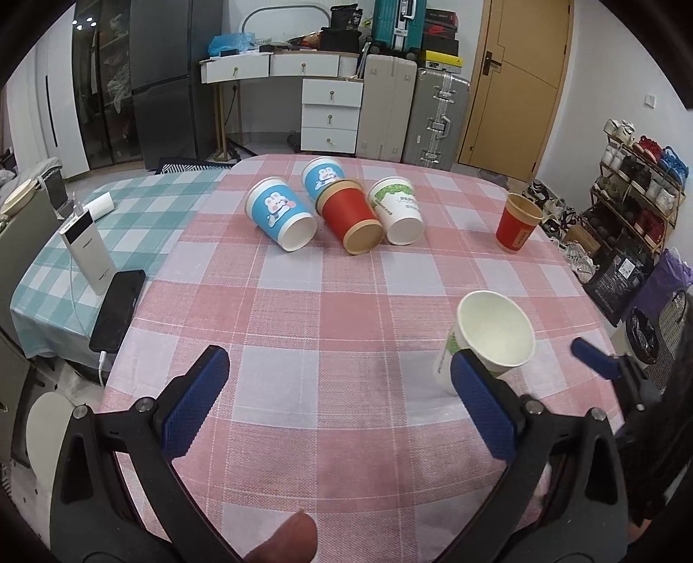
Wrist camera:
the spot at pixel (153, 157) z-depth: 1475 millimeters
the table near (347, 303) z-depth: 292 millimeters
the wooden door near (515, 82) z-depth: 1482 millimeters
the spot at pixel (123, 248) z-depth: 442 millimeters
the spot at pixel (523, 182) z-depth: 2130 millimeters
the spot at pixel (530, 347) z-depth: 168 millimeters
